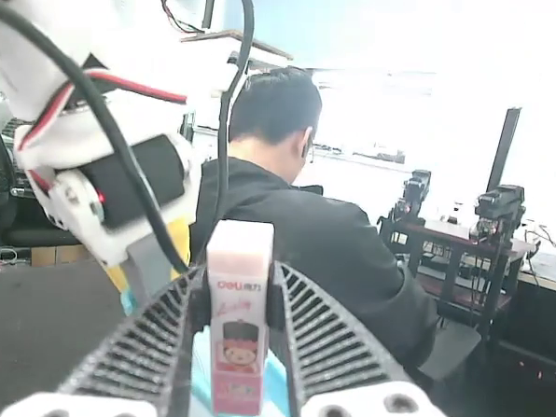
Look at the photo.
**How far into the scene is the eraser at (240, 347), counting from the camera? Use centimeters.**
13.5 cm

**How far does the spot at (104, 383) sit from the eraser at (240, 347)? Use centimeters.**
6.0 cm

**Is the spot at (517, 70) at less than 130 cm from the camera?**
No

